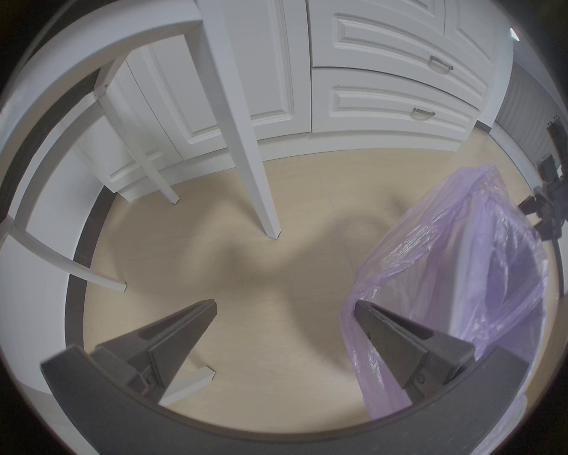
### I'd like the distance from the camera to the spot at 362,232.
328 millimeters

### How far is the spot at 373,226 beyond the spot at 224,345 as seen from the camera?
88 millimeters

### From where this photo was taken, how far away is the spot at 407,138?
422 millimeters

